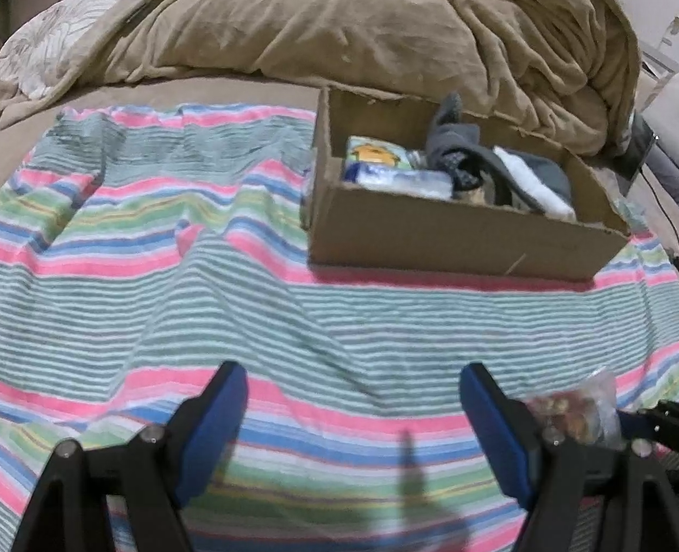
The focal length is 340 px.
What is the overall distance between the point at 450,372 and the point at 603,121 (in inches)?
26.25

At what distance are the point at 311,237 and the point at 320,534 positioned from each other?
15.3 cm

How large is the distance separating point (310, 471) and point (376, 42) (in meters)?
0.47

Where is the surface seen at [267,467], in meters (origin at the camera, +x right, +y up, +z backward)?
(-0.027, -0.071, -0.107)

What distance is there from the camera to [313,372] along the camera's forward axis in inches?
6.09

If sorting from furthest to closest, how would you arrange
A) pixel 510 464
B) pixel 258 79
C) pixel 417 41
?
pixel 258 79
pixel 417 41
pixel 510 464

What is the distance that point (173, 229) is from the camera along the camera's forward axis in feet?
0.66

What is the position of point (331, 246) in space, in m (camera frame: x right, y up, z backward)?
(-0.004, 0.017, -0.189)

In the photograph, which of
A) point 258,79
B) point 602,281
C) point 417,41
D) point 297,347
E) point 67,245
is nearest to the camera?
point 297,347

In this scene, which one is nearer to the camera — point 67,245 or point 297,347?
point 297,347

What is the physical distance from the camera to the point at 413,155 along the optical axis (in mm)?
242

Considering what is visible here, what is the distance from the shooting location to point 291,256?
20.5 cm

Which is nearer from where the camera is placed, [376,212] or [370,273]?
[376,212]

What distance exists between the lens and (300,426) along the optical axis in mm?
127

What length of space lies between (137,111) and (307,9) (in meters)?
0.26

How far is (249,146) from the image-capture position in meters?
0.26

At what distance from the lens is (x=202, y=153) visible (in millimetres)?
258

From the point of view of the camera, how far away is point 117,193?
0.730ft

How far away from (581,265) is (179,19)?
553mm

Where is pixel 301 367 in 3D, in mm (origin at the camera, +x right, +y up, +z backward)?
(-18, -43, -152)

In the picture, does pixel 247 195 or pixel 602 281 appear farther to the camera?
pixel 602 281

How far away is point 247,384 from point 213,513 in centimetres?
5.4

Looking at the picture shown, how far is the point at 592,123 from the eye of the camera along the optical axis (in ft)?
1.48
